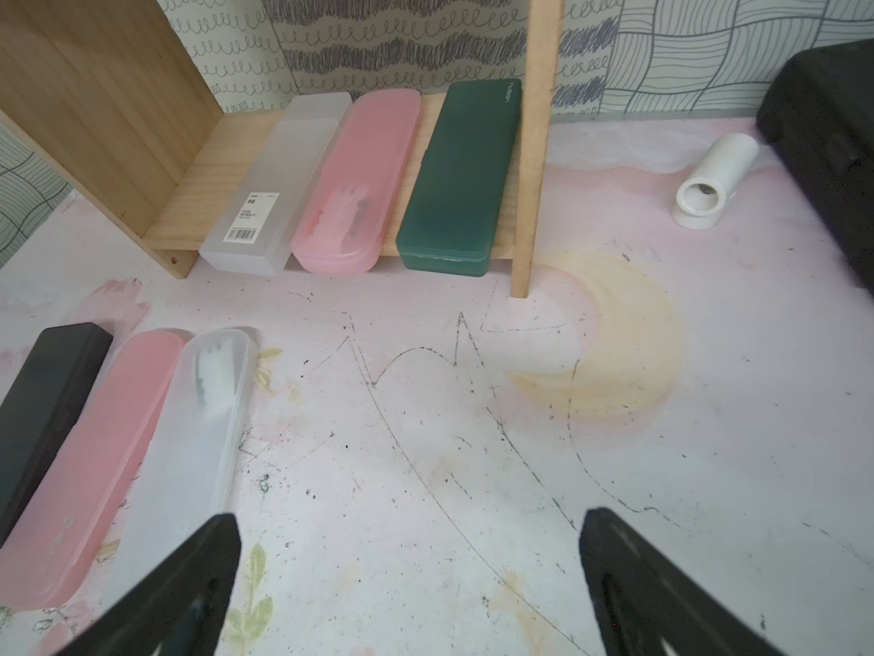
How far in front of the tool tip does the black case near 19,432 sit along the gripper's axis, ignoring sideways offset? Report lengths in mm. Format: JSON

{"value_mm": 195}

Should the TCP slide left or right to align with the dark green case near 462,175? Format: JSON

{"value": "right"}

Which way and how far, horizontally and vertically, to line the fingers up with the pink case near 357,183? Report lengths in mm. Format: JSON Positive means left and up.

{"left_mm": 45, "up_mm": 44}

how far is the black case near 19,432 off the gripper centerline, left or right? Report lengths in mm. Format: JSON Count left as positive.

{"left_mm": 359}

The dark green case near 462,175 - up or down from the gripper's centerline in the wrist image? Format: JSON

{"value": "up"}

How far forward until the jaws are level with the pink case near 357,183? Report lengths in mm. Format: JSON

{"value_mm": 277}

